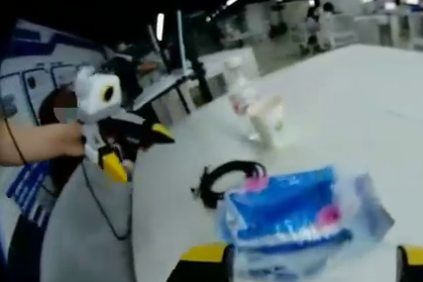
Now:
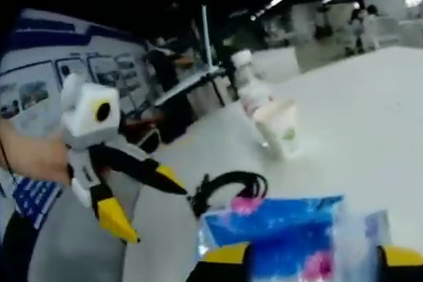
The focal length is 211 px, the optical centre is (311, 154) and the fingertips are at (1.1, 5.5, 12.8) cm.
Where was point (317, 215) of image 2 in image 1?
[324, 177]
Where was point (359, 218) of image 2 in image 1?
[349, 181]
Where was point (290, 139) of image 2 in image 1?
[279, 130]
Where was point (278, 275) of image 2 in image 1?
[295, 230]
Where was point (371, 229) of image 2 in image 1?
[360, 187]
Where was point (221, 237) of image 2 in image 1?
[242, 210]
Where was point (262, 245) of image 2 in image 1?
[276, 212]
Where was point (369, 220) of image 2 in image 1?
[357, 179]
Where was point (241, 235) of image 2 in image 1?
[256, 207]
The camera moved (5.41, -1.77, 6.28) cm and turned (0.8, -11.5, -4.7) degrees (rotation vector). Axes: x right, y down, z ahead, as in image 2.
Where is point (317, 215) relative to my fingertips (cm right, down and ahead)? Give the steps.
In image 1: (324, 177)
Lens distortion: small
With the camera's turn undone = (324, 177) rotated by (-0.8, 11.5, 4.7) degrees = (365, 184)
Shift in x = 365 − 317 = 48 px
Pixels from centre = 365 − 311 = 54 px
Depth = (focal length × move right − pixels from centre × move ahead) ÷ shift = (211 × 5.41 − 54 × 6.28) ÷ 48 = (1141.51 − 339.12) ÷ 48 = 802.39 ÷ 48 = 16.7 cm
Right of the camera ≈ 0.5 cm
Down from the camera ≈ 5.0 cm
From the fingertips = (right, down, depth) − fingertips = (0.5, 5.0, 16.7) − (1.1, 5.5, 12.8) = (-0.6, -0.5, 3.9) cm
Between the fingers? no
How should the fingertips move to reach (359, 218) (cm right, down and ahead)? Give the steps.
In image 1: (349, 181)
Lens distortion: small
With the camera's turn undone = (349, 181) rotated by (-0.8, 11.5, 4.7) degrees = (392, 191)
Shift in x = 392 − 359 = 33 px
Pixels from centre = 392 − 311 = 81 px
Depth = (focal length × move right − pixels from centre × move ahead) ÷ shift = (211 × 5.41 − 81 × 6.28) ÷ 33 = (1141.51 − 508.68) ÷ 33 = 632.83 ÷ 33 = 19.2 cm
Right of the camera ≈ 4.6 cm
Down from the camera ≈ 6.1 cm
From the fingertips = (right, down, depth) − fingertips = (4.6, 6.1, 19.2) − (1.1, 5.5, 12.8) = (3.5, 0.6, 6.4) cm
Between the fingers? no
